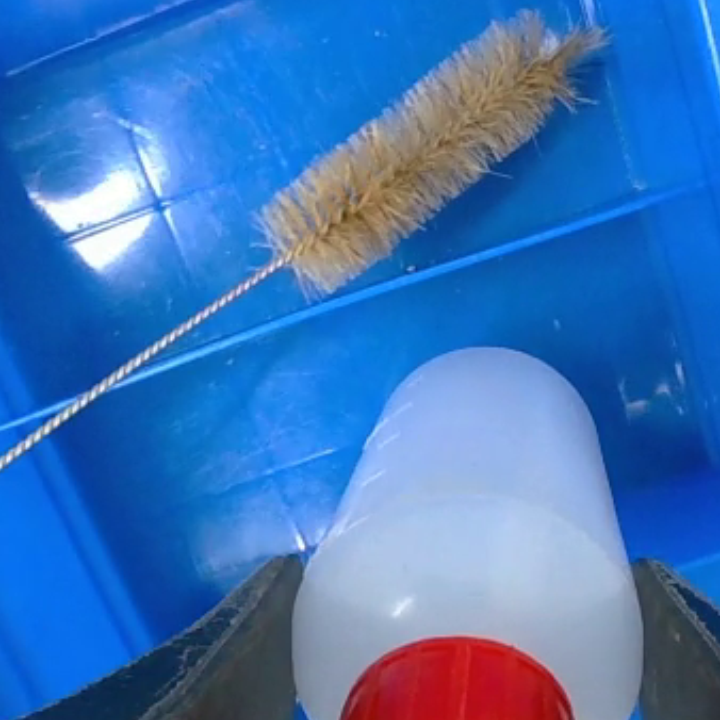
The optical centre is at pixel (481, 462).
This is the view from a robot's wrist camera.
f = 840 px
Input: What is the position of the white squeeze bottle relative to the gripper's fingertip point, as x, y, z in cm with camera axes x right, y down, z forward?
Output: (0.0, 0.1, -3.6)
